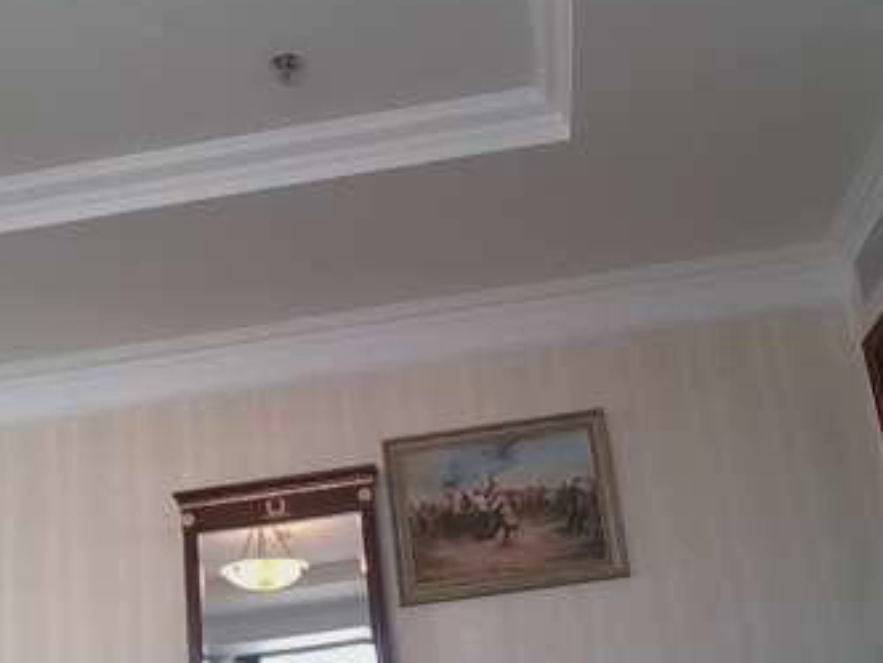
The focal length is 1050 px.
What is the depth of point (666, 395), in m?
3.705
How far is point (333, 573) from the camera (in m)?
3.630
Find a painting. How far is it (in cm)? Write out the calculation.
Position in the image: (504, 507)
Edges: (396, 523), (614, 492)
Apparent size = sqrt((614 - 396)^2 + (523 - 492)^2) = 220 px
Real size ≈ 77.1 cm
Distance = focal length * real size / apparent size = 1050 * 77.1 / 220 = 368.0 cm
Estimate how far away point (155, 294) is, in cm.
353.3
